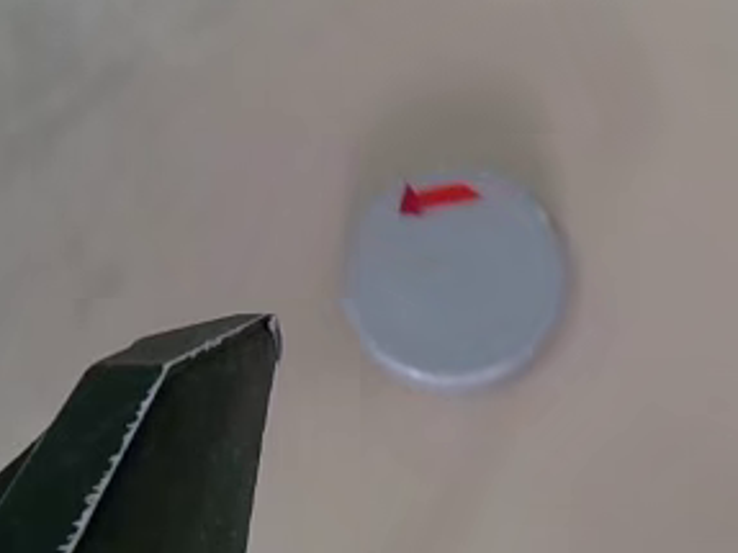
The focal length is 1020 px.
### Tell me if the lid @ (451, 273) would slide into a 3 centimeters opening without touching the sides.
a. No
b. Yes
a

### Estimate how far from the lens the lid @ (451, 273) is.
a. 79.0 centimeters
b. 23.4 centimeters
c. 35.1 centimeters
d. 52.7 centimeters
b

